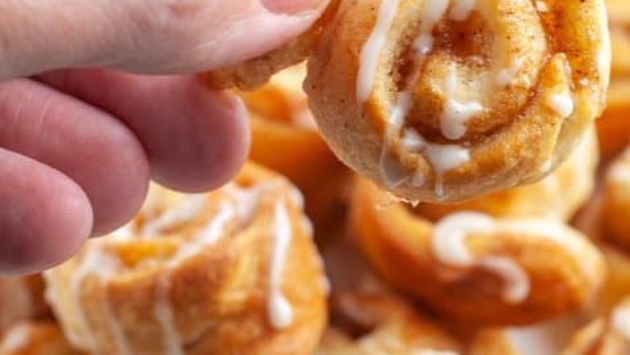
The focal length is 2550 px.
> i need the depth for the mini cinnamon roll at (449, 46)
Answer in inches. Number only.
10.7
